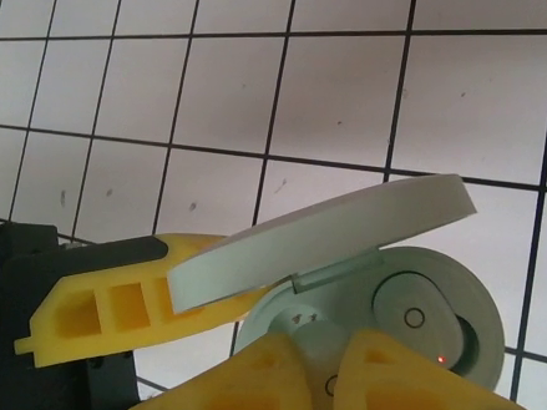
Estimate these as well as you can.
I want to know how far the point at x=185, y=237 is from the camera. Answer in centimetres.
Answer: 12.5 centimetres
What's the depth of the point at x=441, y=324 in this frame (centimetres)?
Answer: 9.9 centimetres
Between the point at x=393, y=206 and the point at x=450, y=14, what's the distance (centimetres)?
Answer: 30.0 centimetres
